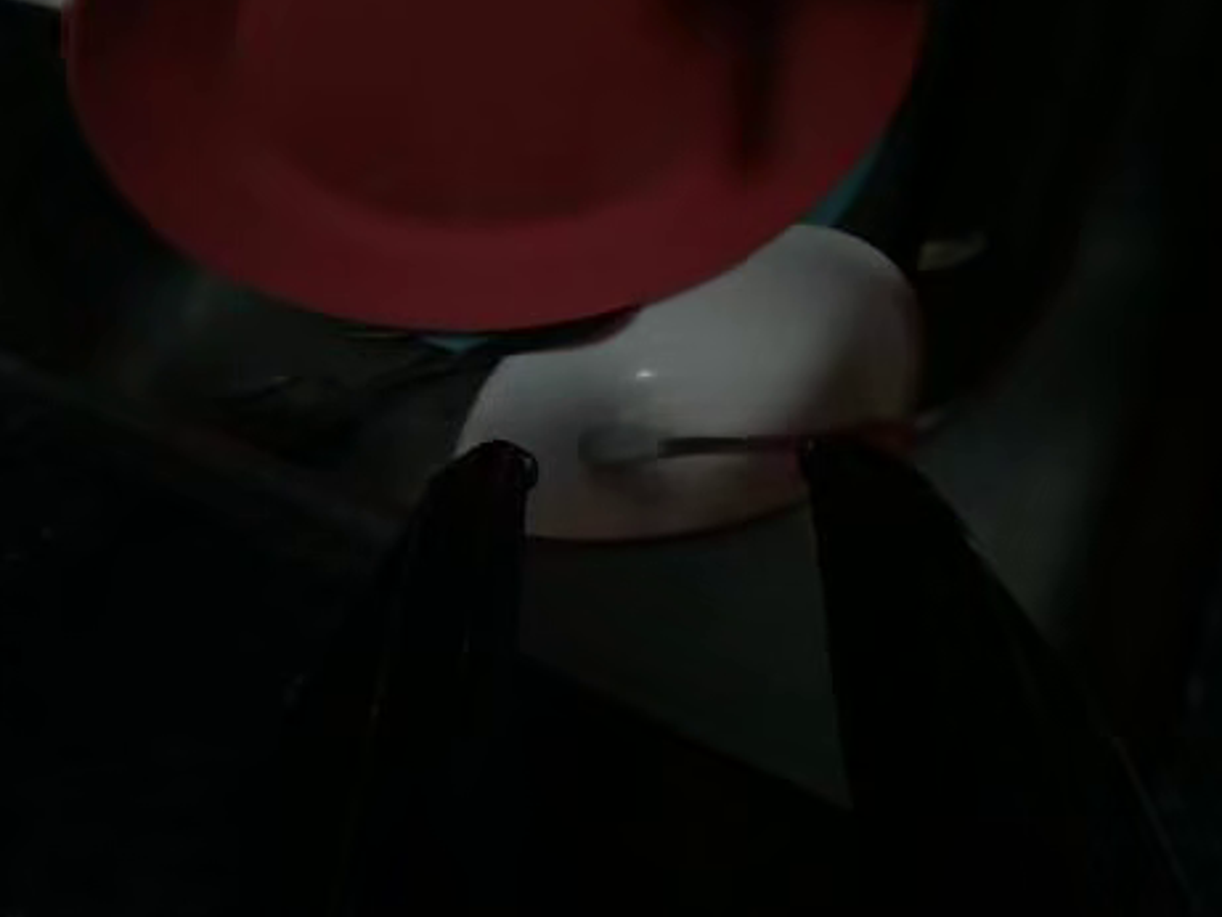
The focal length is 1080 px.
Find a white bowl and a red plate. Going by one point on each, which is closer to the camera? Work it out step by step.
White bowl: at (711, 396), depth ≈ 31.6 cm
Red plate: at (502, 67), depth ≈ 28.4 cm
Comparison: 28.4 < 31.6
Answer: red plate
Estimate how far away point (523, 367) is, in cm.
33.2
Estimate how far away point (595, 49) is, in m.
0.282
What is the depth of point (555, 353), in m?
0.335
